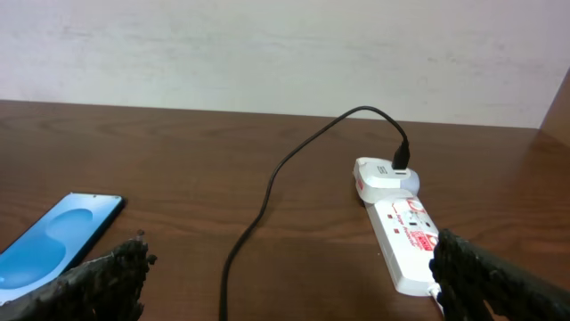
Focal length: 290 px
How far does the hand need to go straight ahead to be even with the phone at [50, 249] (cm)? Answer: 14.5
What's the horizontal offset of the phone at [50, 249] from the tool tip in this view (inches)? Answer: left 9.0
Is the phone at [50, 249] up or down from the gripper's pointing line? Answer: down
